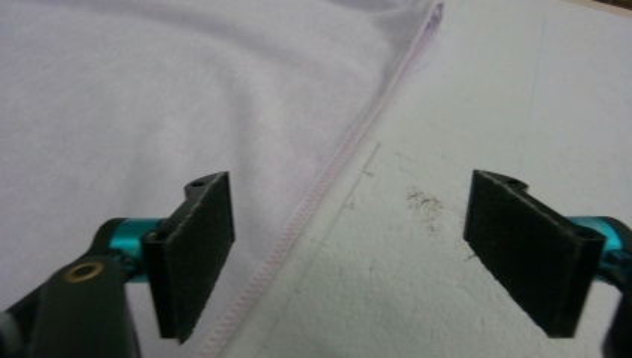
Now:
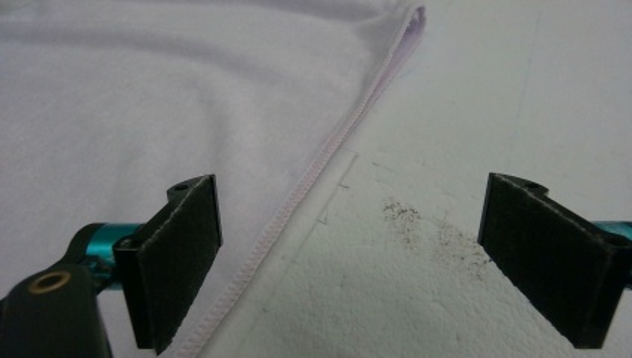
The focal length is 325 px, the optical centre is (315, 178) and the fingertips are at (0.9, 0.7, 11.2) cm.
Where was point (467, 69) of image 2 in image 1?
[481, 68]
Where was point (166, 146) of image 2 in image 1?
[185, 122]
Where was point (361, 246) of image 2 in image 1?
[387, 232]
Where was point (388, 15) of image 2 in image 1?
[408, 8]
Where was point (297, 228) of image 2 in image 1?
[324, 212]
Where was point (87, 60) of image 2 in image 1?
[90, 25]
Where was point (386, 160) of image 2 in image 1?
[408, 150]
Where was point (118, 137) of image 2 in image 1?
[132, 109]
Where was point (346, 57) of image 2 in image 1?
[365, 45]
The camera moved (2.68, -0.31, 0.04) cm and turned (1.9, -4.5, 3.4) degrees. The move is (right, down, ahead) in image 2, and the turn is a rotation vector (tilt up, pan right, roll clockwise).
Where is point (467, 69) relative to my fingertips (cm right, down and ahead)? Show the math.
Match in image 1: (481, 68)
Lens distortion: small
With the camera's turn undone = (481, 68) rotated by (-1.9, 4.5, -3.4) degrees = (506, 65)
Disparity in x = 506 - 467 = 39 px
Pixels from centre = 506 - 315 = 191 px
Depth = (focal length * move right - pixels from centre * move ahead) / disparity = (325 * 2.68 - 191 * 0.04) / 39 = (871 - 7.64) / 39 = 863.36 / 39 = 22.1 cm
Right of the camera = (x - centre x) * depth / focal length = (467 - 315) * 22.1 / 325 = 10.3 cm
Down from the camera = (y - centre y) * depth / focal length = (69 - 178) * 22.1 / 325 = -7.4 cm
Offset = (right, down, depth) - fingertips = (10.3, -7.4, 22.1) - (0.9, 0.7, 11.2) = (9.4, -8.1, 10.9) cm
Between the fingers? no
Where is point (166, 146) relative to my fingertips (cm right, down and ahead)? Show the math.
Match in image 1: (185, 122)
Lens distortion: small
With the camera's turn undone = (185, 122) rotated by (-1.9, 4.5, -3.4) degrees = (212, 141)
Disparity in x = 212 - 166 = 46 px
Pixels from centre = 212 - 315 = -103 px
Depth = (focal length * move right - pixels from centre * move ahead) / disparity = (325 * 2.68 - (-103) * 0.04) / 46 = (871 - (-4.12)) / 46 = 875.12 / 46 = 19.0 cm
Right of the camera = (x - centre x) * depth / focal length = (166 - 315) * 19.0 / 325 = -8.7 cm
Down from the camera = (y - centre y) * depth / focal length = (146 - 178) * 19.0 / 325 = -1.9 cm
Offset = (right, down, depth) - fingertips = (-8.7, -1.9, 19.0) - (0.9, 0.7, 11.2) = (-9.6, -2.6, 7.8) cm
Between the fingers? no
